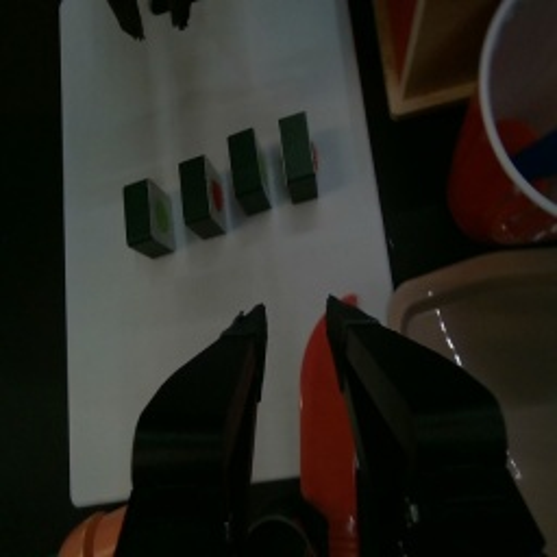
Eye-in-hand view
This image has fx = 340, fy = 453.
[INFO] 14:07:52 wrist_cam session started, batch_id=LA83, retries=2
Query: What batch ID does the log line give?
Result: Batch ID LA83
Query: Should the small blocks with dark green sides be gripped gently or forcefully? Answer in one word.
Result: Gently
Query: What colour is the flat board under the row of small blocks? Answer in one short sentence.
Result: The board is white.
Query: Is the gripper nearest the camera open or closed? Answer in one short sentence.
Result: The gripper is open.
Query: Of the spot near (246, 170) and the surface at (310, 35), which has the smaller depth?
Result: the spot near (246, 170)
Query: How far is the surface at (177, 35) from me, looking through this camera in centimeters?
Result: 30.3 centimetres
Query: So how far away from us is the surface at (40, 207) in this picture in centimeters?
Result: 30.5 centimetres
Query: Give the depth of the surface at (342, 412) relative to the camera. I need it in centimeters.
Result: 24.0 centimetres
